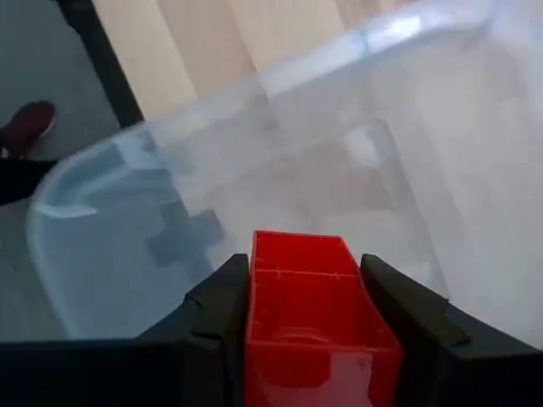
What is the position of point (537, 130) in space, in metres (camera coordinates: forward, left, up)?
(0.246, -0.183, 0.050)

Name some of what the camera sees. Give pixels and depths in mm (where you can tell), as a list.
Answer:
- red shoe (24,126): 989 mm
- single red block (311,322)

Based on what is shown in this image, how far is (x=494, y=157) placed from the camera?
0.252 meters

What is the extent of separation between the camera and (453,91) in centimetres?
25.0

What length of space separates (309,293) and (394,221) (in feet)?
0.641

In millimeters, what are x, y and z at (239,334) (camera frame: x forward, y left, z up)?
(72, 6, -26)

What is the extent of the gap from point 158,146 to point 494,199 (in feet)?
0.818

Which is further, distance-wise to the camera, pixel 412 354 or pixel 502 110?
pixel 502 110

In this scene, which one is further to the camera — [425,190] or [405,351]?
[425,190]

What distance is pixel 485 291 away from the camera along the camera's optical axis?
0.264m

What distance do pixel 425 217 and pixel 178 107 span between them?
20.0 cm

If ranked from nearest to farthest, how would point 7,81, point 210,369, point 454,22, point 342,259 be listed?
point 210,369 < point 342,259 < point 454,22 < point 7,81

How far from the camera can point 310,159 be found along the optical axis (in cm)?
26.8

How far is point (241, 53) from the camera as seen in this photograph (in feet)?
0.866

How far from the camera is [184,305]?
0.071 m

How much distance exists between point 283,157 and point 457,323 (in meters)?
0.214

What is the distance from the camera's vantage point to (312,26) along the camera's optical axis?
25.5 centimetres

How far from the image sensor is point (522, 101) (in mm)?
245
